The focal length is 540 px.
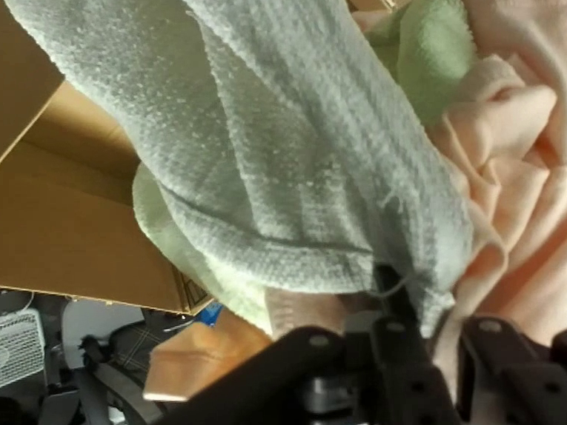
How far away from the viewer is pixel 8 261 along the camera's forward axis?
23.56 inches

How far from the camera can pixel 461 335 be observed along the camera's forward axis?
127 millimetres

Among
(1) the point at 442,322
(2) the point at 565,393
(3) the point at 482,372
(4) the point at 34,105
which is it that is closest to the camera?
(2) the point at 565,393

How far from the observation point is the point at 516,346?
116 millimetres

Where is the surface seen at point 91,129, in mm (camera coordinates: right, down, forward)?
(-274, -118, 800)

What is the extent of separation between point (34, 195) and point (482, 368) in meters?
0.687

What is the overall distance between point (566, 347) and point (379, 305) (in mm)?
46

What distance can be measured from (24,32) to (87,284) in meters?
0.296

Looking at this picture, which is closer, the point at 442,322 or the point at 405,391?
the point at 405,391

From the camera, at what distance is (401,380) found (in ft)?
0.320

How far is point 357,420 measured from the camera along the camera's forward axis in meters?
0.121

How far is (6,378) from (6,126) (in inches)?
88.80

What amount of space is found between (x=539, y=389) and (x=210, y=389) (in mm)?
61

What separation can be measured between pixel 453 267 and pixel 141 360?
1636mm

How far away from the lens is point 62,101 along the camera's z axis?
75.1 cm

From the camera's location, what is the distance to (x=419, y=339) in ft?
0.398

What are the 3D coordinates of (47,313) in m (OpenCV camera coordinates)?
(-0.959, 0.415, 2.265)

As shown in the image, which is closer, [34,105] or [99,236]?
[34,105]

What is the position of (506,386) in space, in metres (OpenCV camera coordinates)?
(0.042, 0.033, 0.099)

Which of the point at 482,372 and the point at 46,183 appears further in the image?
the point at 46,183

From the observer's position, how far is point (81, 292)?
0.645m

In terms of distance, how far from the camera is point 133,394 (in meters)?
1.626

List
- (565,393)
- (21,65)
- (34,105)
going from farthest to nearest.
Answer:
(21,65), (34,105), (565,393)
